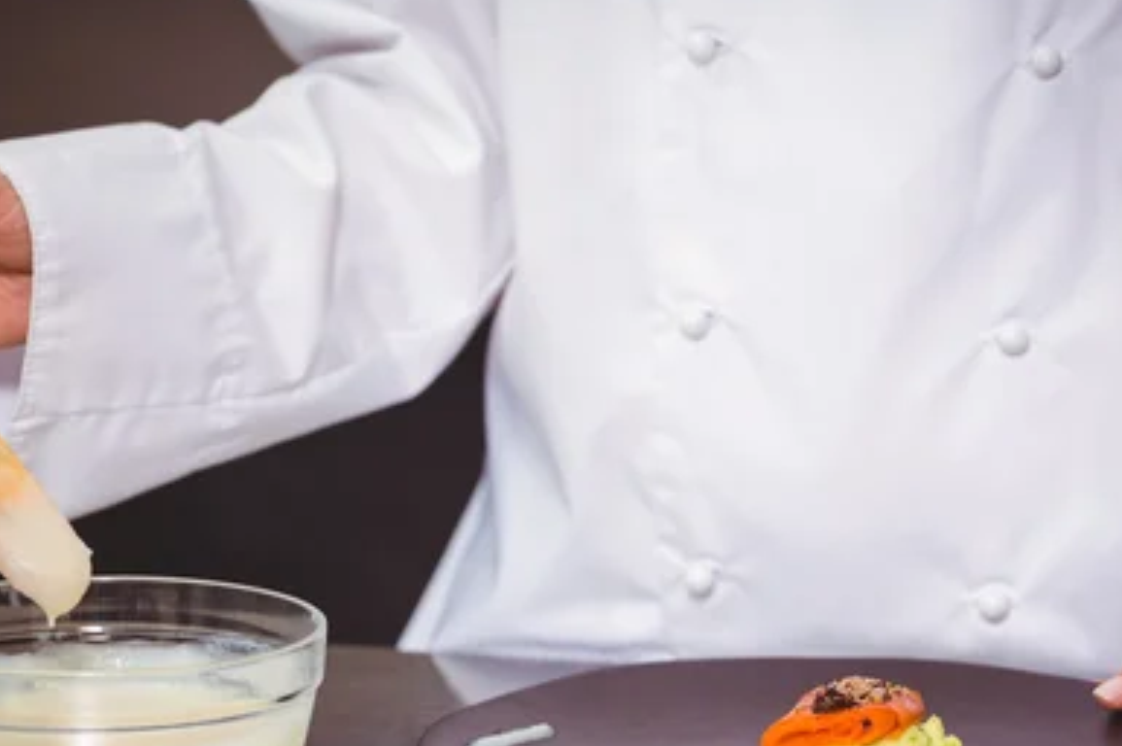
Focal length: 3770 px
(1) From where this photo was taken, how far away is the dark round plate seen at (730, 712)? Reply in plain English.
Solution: Along the camera's viewing axis, the dark round plate seen at (730, 712) is 147 cm out.
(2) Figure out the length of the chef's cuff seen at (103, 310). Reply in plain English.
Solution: Measured end to end, the chef's cuff seen at (103, 310) is approximately 17 cm.
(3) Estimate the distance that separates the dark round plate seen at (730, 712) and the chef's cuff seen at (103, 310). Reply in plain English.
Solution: From the dark round plate seen at (730, 712) to the chef's cuff seen at (103, 310) it is 32 cm.
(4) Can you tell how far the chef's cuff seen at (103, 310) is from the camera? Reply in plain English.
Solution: From where the picture was taken, the chef's cuff seen at (103, 310) is about 157 cm away.
